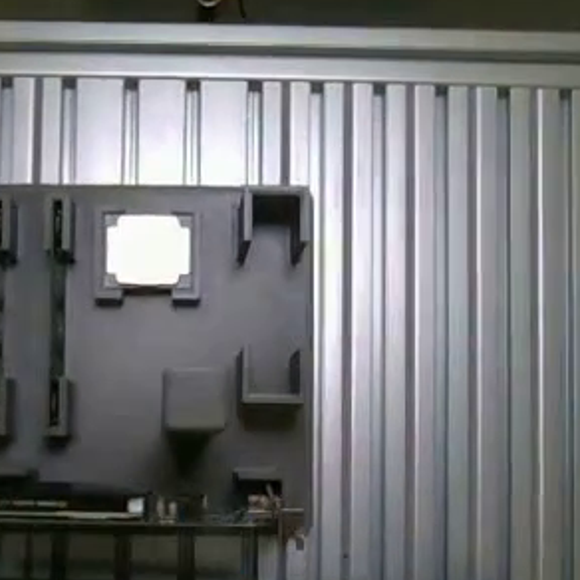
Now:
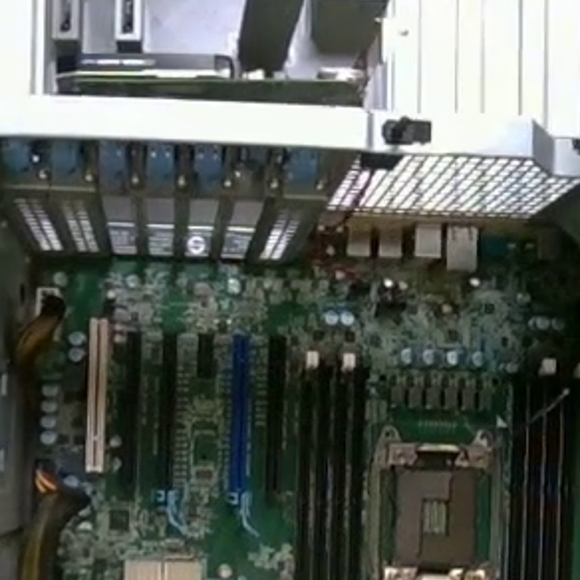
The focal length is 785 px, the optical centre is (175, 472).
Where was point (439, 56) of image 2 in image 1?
[365, 429]
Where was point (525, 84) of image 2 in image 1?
[450, 455]
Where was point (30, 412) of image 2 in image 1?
out of view
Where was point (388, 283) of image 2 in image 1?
out of view
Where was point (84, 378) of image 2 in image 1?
out of view
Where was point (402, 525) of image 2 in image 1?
out of view
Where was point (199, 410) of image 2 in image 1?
out of view
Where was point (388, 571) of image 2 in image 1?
out of view
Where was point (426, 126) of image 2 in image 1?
out of view
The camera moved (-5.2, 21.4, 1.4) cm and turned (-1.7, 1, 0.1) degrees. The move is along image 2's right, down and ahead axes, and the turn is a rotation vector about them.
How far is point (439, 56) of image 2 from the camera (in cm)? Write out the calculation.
In image 1: (365, 429)
Lens distortion: small
Without the rotation = (365, 429) rotated by (1.7, -1, -0.1) degrees = (351, 405)
Disparity in y = 405 - 56 = 349 px
Pixels from centre = 405 - 472 = -67 px
Depth = (focal length * move down - pixels from centre * move ahead) / disparity = (785 * 21.4 - (-67) * 1.4) / 349 = (16799 - (-93.8)) / 349 = 16892.8 / 349 = 48.4 cm
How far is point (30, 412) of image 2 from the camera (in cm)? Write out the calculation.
In image 1: out of view, so can't triangulate
Estimated depth ≈ 44.0 cm
